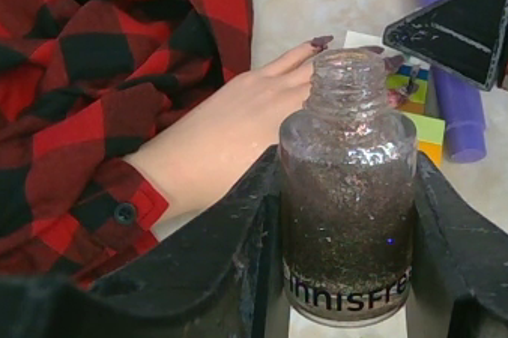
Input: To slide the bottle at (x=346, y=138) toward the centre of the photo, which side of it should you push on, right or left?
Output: Right.
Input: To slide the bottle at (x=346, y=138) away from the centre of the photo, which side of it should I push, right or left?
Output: Left.
